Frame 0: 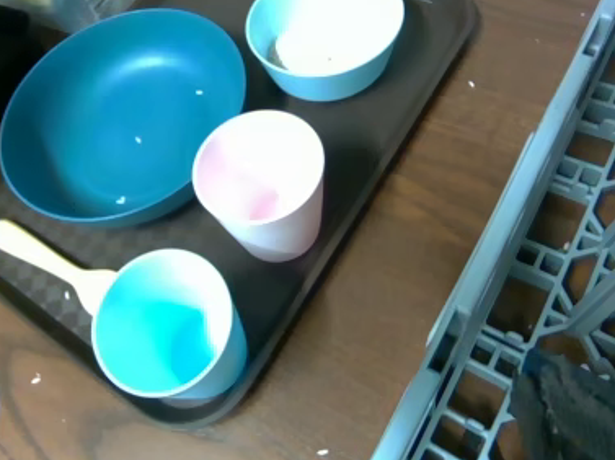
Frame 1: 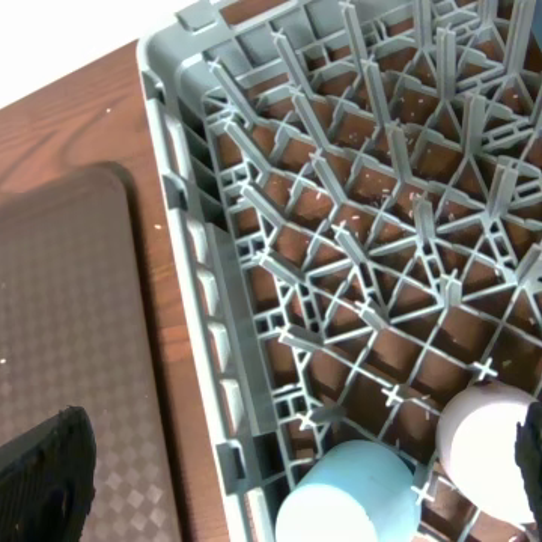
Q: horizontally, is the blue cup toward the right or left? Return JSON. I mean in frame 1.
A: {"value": "right"}
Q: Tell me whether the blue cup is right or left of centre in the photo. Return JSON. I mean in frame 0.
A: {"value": "left"}
